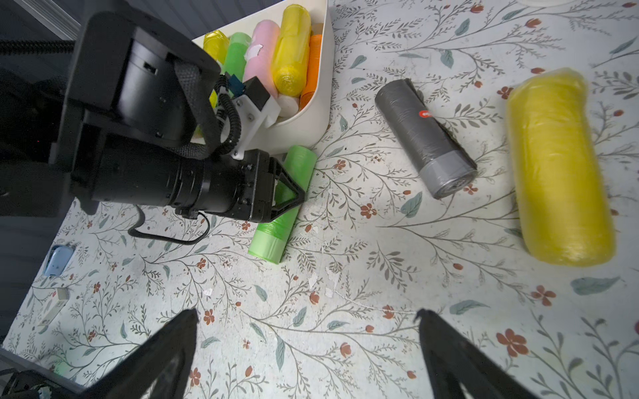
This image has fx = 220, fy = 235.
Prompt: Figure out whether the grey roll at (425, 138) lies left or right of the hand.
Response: The grey roll at (425, 138) is positioned to the gripper's right.

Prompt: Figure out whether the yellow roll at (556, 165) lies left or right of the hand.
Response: The yellow roll at (556, 165) is positioned to the gripper's right.

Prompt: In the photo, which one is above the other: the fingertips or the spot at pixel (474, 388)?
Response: In the photo, the fingertips are above the spot at pixel (474, 388).

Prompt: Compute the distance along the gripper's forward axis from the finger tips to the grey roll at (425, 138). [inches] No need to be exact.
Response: The approach depth from the fingertips to the grey roll at (425, 138) is about 7 inches.

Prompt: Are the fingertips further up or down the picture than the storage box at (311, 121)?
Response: The fingertips are further down in the picture.

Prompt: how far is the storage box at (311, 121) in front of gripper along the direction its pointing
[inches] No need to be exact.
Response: Ignoring sideways offset, the storage box at (311, 121) is ahead of the fingertips along the gripper's pointing direction by 9 inches.

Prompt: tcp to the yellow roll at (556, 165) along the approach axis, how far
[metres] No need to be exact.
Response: The remaining forward travel before the fingers are even with the yellow roll at (556, 165) is 0.12 metres.

